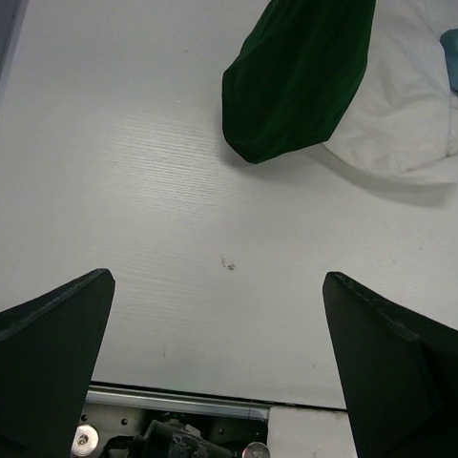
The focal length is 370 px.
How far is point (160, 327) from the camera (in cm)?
40.4
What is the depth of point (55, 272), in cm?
40.0
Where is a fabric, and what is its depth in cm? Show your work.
Location: (292, 81)
Edge pixels: (222, 81), (360, 81)
Size in the image = 360 - 222 = 138 px
Physical size ≈ 12.7 cm
Distance from the camera = focal length × physical size / size in the image = 370 × 12.7 / 138 = 34.1 cm
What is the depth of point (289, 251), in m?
0.432
